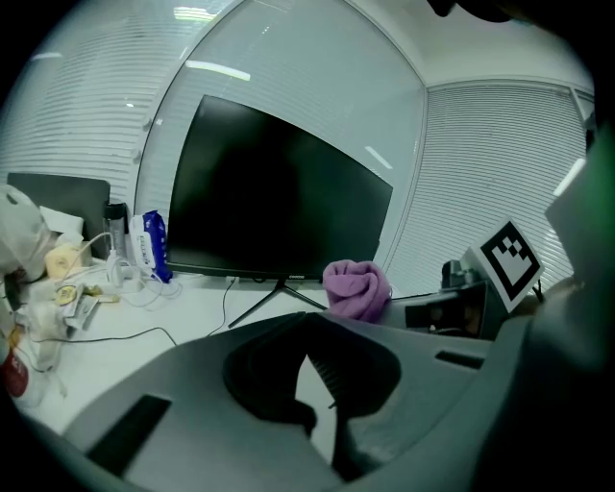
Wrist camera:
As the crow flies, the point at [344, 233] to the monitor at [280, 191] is 22.5 centimeters.
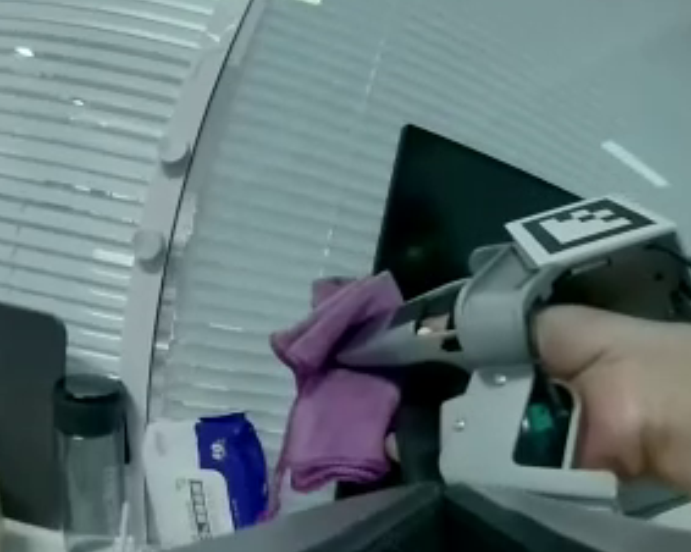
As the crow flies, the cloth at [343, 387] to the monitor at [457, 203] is 16.1 centimeters.
